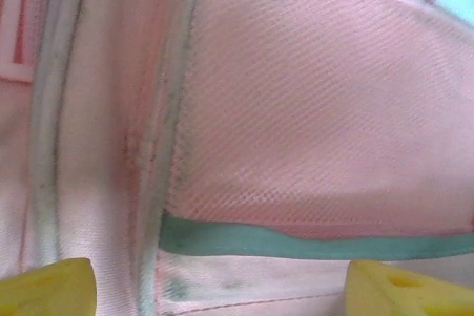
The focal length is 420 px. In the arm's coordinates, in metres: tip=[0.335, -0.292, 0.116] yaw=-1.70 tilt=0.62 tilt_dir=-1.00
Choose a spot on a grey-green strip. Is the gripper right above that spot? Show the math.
Grey-green strip: at (183, 236)
Going straight down, the gripper lands at: (176, 246)
Offset right in the picture ≈ 0.003 m
Offset up in the picture ≈ 0.002 m
Picture right, in the arm's axes = (cos(yaw), sin(yaw)) = (cos(-1.70), sin(-1.70)) = (-0.129, -0.992)
Picture up, in the arm's axes = (-sin(yaw), cos(yaw)) = (0.992, -0.129)
Move = offset right * picture right + offset up * picture up = 0.003 * (-0.129, -0.992) + 0.002 * (0.992, -0.129) = (0.002, -0.003) m
New position = tip + move = (0.335, -0.292) + (0.002, -0.003) = (0.337, -0.295) m
Distance to move = sqrt(0.002^2 + (-0.003)^2) = 0.004 m
Lined up (within 0.02 m)? 0.004 < 0.02, so yes
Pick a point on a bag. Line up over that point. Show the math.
Bag: at (105, 120)
Going straight down, the gripper lands at: (176, 246)
Offset right in the picture ≈ -0.016 m
Offset up in the picture ≈ 0.035 m
Picture right, in the arm's axes = (cos(yaw), sin(yaw)) = (cos(-1.70), sin(-1.70)) = (-0.129, -0.992)
Picture up, in the arm's axes = (-sin(yaw), cos(yaw)) = (0.992, -0.129)
Move = offset right * picture right + offset up * picture up = -0.016 * (-0.129, -0.992) + 0.035 * (0.992, -0.129) = (0.037, 0.011) m
New position = tip + move = (0.335, -0.292) + (0.037, 0.011) = (0.372, -0.281) m
Distance to move = sqrt(0.037^2 + 0.011^2) = 0.039 m
Already lined up (within 0.02 m)? 0.039 >= 0.02, so no
